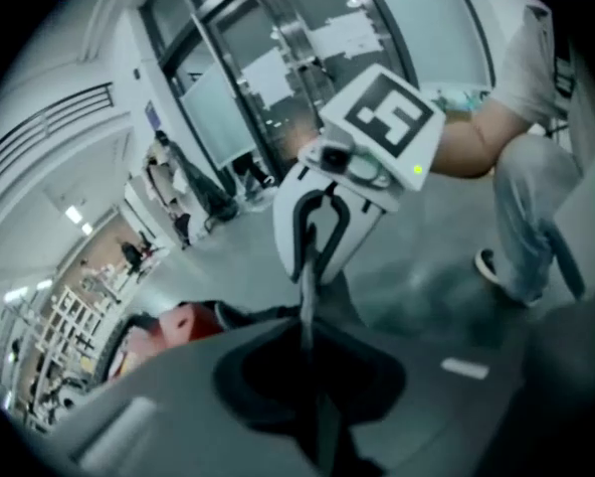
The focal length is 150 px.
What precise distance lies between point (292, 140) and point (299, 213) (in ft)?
5.501

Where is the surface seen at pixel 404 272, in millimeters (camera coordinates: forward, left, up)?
(459, -377, -118)

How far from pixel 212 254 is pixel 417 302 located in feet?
4.796

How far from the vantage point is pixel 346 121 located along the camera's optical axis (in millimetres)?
89

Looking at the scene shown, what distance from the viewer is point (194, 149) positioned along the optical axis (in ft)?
5.734

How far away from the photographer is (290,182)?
0.448ft

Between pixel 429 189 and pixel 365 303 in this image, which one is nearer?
pixel 365 303

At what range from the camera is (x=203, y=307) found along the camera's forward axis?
152mm

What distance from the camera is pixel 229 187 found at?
2179mm

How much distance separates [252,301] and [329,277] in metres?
0.632

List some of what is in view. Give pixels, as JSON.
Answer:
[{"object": "thin strip", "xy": [307, 303]}]

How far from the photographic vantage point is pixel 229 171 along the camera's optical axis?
2.122 metres

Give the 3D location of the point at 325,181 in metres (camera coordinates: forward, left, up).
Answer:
(0.131, -0.025, 0.052)

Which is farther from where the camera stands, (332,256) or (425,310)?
(425,310)

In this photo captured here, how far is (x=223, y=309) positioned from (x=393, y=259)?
1.950 feet

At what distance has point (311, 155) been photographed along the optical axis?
12.1 centimetres

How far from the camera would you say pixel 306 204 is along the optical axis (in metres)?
0.141

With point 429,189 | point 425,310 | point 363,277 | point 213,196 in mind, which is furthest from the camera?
point 213,196
